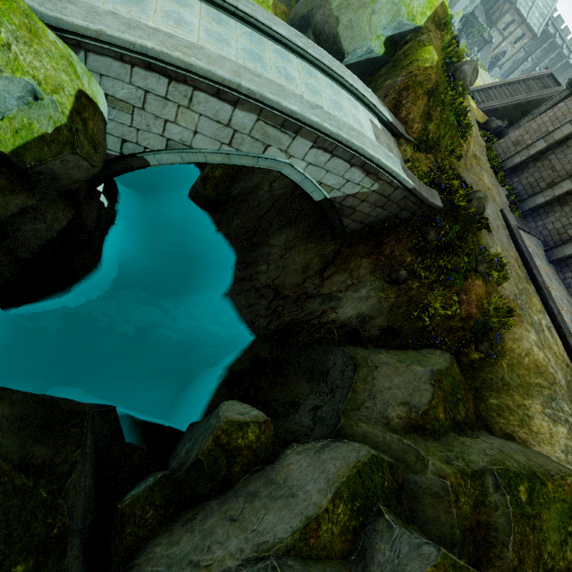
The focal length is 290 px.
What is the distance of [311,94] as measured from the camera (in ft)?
25.9

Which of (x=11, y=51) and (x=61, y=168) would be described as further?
(x=61, y=168)

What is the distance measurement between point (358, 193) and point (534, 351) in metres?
8.29

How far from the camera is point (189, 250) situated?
596 inches

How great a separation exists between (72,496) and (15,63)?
7.45 m

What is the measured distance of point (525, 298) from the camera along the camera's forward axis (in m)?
11.3

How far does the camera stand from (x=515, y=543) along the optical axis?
556 cm

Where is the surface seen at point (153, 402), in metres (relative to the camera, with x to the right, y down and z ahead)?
(-5.42, 4.76, 11.67)

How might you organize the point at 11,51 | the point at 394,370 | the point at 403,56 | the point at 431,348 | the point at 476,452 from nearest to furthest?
1. the point at 11,51
2. the point at 476,452
3. the point at 394,370
4. the point at 431,348
5. the point at 403,56

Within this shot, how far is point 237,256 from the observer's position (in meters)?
14.4

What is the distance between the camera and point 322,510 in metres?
5.16

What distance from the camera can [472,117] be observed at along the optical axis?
16.8 metres

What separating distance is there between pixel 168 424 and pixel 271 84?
1088cm

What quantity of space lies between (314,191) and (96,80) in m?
5.90

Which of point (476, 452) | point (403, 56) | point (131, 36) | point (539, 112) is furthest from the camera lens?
point (539, 112)

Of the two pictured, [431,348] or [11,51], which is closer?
[11,51]

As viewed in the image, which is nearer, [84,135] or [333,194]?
[84,135]

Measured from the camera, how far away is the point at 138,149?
723 cm

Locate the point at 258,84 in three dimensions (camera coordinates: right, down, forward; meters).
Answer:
(-0.59, -4.33, 6.14)

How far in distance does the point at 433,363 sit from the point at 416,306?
2116 mm

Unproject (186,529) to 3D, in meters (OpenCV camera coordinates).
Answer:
(-2.06, 5.02, 5.90)

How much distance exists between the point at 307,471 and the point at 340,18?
14.8 meters

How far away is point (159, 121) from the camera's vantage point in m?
6.61
